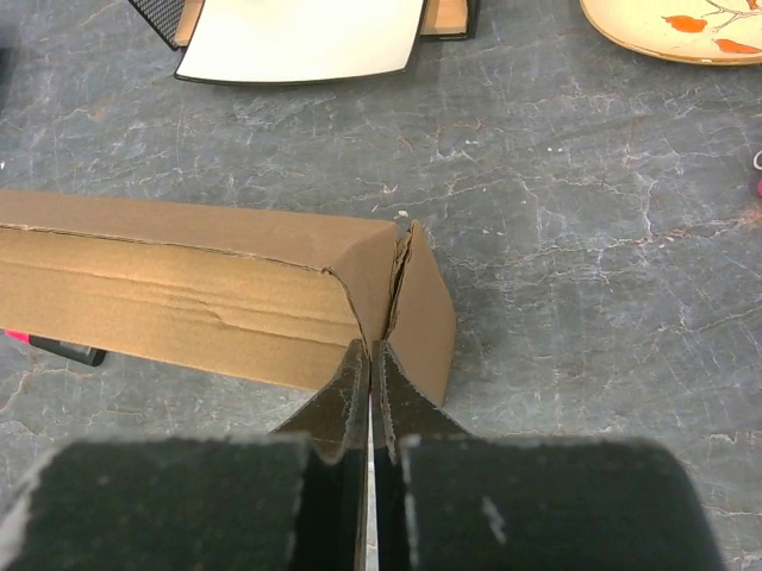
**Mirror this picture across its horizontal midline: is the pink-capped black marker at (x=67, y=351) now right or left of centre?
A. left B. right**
A.

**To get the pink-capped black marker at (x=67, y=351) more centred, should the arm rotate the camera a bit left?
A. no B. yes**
B.

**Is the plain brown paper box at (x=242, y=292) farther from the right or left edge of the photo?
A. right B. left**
A.

